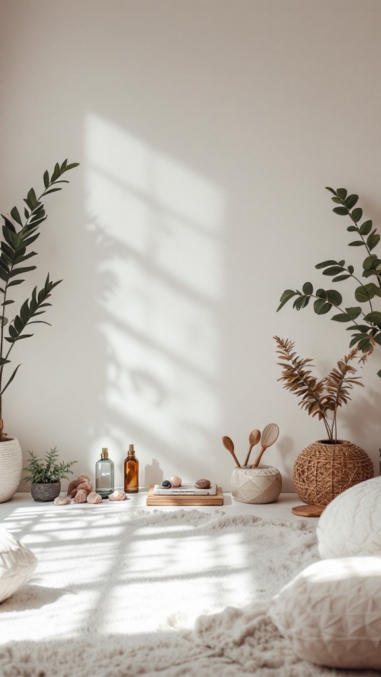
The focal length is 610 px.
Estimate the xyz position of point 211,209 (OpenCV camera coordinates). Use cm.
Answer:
(9, -58, 274)

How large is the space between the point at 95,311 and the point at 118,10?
54.6 inches

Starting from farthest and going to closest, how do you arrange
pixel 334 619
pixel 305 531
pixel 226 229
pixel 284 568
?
pixel 226 229 → pixel 305 531 → pixel 284 568 → pixel 334 619

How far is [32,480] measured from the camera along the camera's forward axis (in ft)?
8.43

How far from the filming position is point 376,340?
7.77 feet

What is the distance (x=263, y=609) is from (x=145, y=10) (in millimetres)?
2578

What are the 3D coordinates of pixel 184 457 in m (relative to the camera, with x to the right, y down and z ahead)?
(-0.03, 0.54, 2.74)

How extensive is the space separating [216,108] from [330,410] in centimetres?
145

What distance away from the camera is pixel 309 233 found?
8.97 feet

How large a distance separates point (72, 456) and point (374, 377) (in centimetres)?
140

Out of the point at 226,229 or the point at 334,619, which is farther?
the point at 226,229

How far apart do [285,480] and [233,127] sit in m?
1.60

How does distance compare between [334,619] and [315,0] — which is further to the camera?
[315,0]

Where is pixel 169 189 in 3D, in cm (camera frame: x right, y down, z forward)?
(-9, -67, 276)

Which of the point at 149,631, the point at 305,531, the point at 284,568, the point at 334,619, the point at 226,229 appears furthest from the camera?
the point at 226,229

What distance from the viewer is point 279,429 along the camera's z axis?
2.70 metres

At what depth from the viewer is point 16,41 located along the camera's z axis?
2797 mm

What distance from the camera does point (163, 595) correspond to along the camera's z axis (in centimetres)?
152

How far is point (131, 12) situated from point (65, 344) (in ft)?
5.08

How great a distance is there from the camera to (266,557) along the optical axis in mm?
1792

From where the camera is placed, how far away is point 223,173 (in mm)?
2748

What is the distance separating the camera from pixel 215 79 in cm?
277

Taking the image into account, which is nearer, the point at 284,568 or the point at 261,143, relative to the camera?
the point at 284,568
